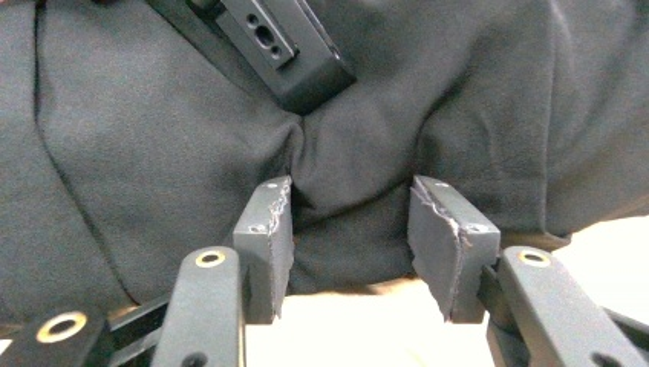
From the viewpoint of this photo, pixel x=498, y=303 is 7.0 cm away.
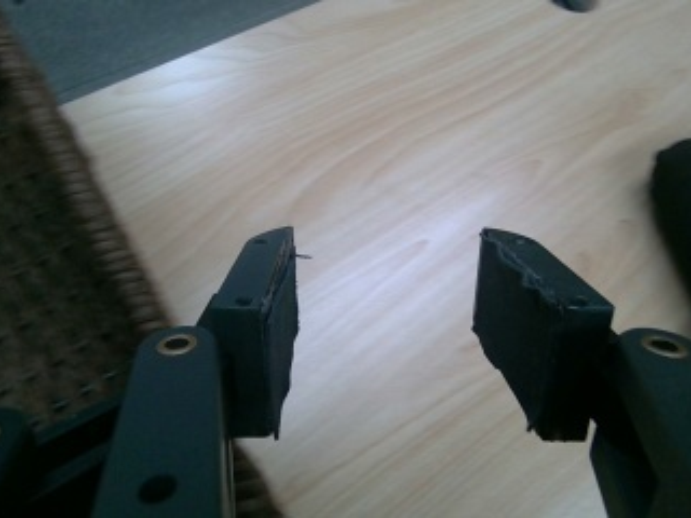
From the viewpoint of this photo, pixel x=57, y=370 is 20.7 cm away.
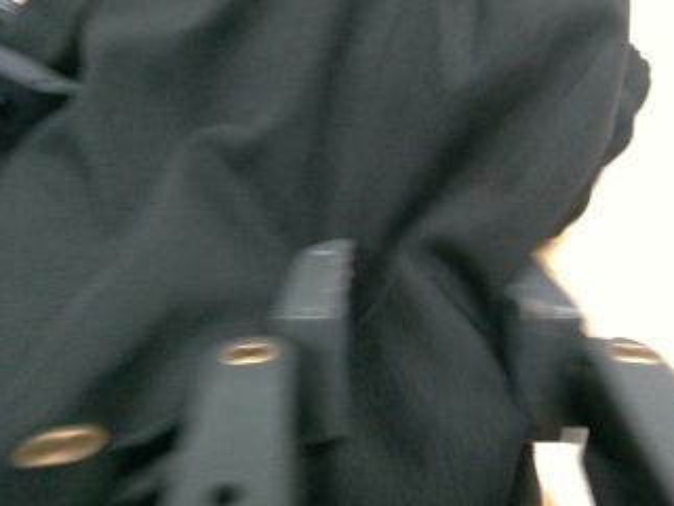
From the viewpoint of this photo, pixel x=464, y=123 is 9.7 cm away.
